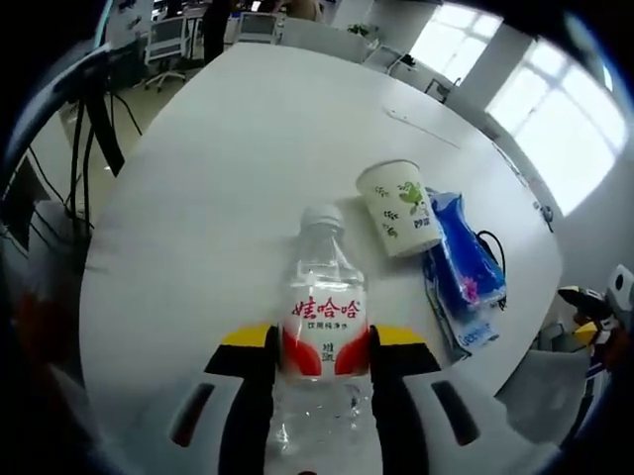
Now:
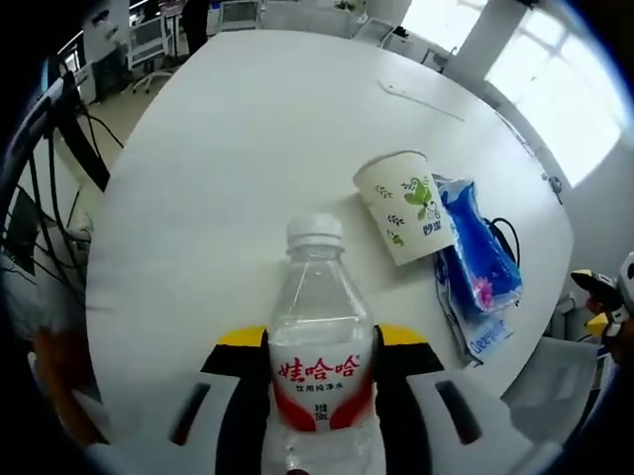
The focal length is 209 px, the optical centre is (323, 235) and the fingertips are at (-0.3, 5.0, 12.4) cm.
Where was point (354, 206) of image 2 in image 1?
[355, 207]
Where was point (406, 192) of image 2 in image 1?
[401, 192]
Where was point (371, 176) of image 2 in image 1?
[372, 178]
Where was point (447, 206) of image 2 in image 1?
[436, 213]
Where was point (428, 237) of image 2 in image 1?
[418, 230]
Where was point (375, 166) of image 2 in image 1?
[375, 170]
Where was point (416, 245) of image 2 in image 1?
[408, 237]
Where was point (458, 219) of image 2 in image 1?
[445, 224]
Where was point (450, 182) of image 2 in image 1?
[440, 193]
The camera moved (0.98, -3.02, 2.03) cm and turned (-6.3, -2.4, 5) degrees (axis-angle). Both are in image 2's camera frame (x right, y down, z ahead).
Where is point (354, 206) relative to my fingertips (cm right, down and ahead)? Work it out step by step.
In image 1: (355, 207)
Lens distortion: small
Corrected for the turn = (355, 207) rotated by (6.3, 2.4, -5) degrees = (361, 180)
Parallax in y = 180 - 206 = -26 px
Pixels from centre = 180 - 235 = -55 px
Depth = (focal length · move down - pixels from centre · move ahead) / parallax = (209 · (-3.02) - (-55) · 2.03) / (-26) = (-631.18 - (-111.65)) / (-26) = -519.53 / (-26) = 20.0 cm
Right of the camera = (x - centre x) · depth / focal length = (354 - 323) · 20.0 / 209 = 3.0 cm
Down from the camera = (y - centre y) · depth / focal length = (206 - 235) · 20.0 / 209 = -2.8 cm
From the fingertips = (right, down, depth) - fingertips = (3.0, -2.8, 20.0) - (-0.3, 5.0, 12.4) = (3.3, -7.8, 7.6) cm
Would the fingertips close on that exact spot? no
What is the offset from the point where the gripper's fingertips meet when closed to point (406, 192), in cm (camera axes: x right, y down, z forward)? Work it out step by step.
In image 1: (401, 192)
Lens distortion: small
Corrected for the turn = (401, 192) rotated by (6.3, 2.4, -5) degrees = (408, 159)
Parallax in y = 159 - 192 = -33 px
Pixels from centre = 159 - 235 = -76 px
Depth = (focal length · move down - pixels from centre · move ahead) / parallax = (209 · (-3.02) - (-76) · 2.03) / (-33) = (-631.18 - (-154.28)) / (-33) = -476.9 / (-33) = 14.5 cm
Right of the camera ≈ 6.2 cm
Down from the camera ≈ -3.2 cm
From the fingertips = (right, down, depth) - fingertips = (6.2, -3.2, 14.5) - (-0.3, 5.0, 12.4) = (6.5, -8.2, 2.1) cm
Would the fingertips close on that exact spot? no
